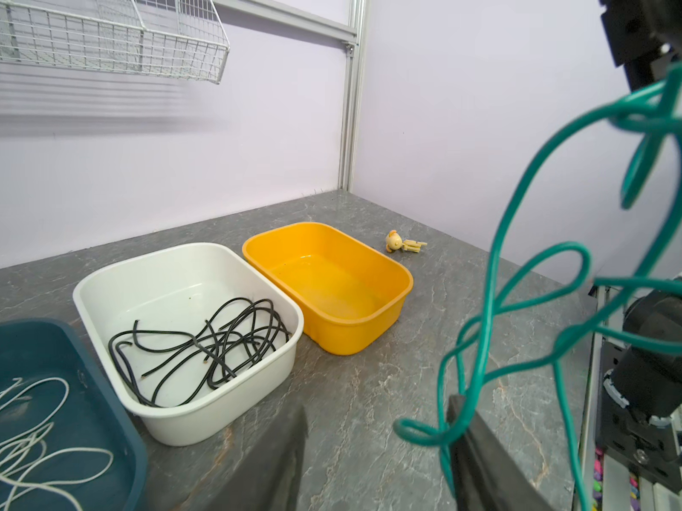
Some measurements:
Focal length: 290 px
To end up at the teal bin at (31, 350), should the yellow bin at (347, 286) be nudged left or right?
left
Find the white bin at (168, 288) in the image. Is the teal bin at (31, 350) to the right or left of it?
left
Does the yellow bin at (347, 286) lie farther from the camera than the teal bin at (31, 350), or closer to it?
farther
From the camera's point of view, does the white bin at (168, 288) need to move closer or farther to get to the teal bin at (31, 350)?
closer
